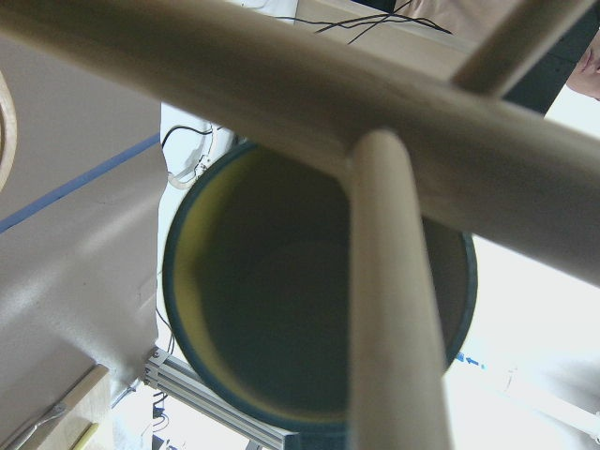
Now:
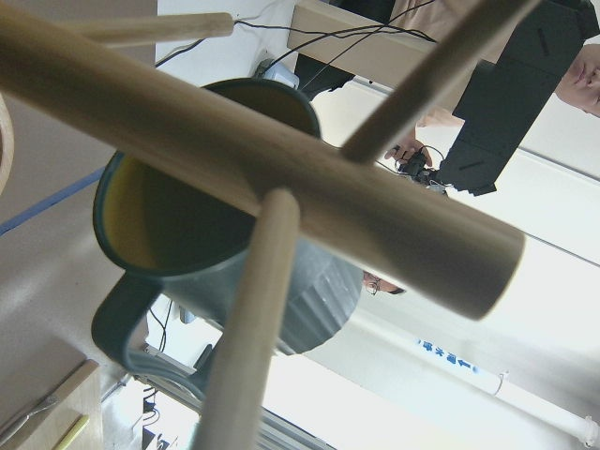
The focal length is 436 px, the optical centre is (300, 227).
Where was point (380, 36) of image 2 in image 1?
[386, 25]
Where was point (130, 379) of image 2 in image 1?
[140, 384]
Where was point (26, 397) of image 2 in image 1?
[34, 405]
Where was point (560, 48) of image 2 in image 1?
[575, 32]
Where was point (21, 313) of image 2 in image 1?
[26, 316]
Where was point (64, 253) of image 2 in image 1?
[71, 251]
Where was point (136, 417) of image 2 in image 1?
[146, 424]
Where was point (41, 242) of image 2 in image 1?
[47, 239]
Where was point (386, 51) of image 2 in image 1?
[394, 40]
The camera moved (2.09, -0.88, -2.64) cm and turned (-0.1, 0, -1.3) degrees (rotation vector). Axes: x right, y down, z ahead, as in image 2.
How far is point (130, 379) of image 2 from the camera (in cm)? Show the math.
Match in image 1: (140, 384)
Lens distortion: small
Without the rotation = (140, 384) rotated by (0.1, 0, 1.3) degrees = (137, 379)
Parallax in x = 137 - 130 = 7 px, too small to triangulate
Depth by eye ≈ 70.4 cm
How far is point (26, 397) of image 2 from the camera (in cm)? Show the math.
Match in image 1: (34, 405)
Lens distortion: small
Without the rotation = (34, 405) rotated by (0.1, 0, 1.3) degrees = (30, 398)
Parallax in x = 30 - 26 = 4 px, too small to triangulate
Depth by eye ≈ 46.4 cm
